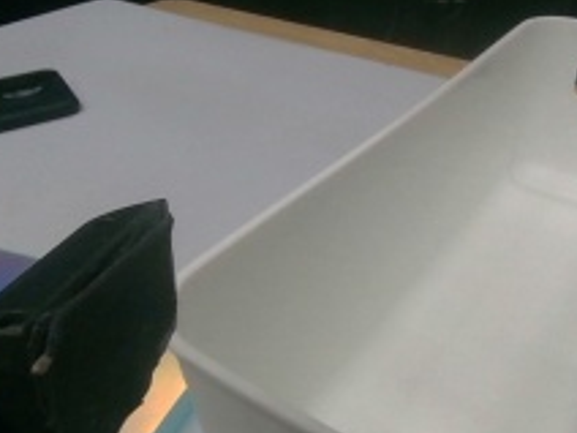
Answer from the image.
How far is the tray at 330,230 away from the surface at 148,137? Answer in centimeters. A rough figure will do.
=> Roughly 26 centimeters.
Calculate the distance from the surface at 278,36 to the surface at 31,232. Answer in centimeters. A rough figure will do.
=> Roughly 37 centimeters.
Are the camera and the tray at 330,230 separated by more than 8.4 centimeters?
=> yes
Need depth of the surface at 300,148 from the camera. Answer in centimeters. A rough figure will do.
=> 40 centimeters or so.
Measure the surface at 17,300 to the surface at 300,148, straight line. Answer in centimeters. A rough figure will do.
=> Close to 33 centimeters.
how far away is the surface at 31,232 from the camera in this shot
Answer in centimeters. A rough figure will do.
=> Its depth is about 34 centimeters.
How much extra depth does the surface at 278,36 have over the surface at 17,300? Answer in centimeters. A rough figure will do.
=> About 56 centimeters further away.
